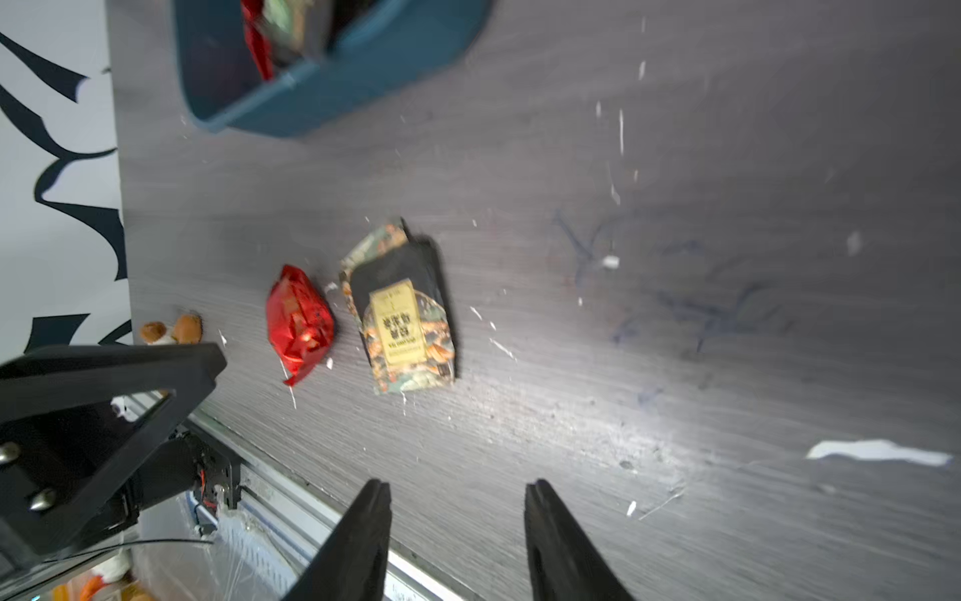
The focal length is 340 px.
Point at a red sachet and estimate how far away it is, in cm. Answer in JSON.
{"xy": [298, 314], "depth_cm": 26.5}
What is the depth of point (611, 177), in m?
0.16
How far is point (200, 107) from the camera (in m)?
0.25
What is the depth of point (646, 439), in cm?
16.5
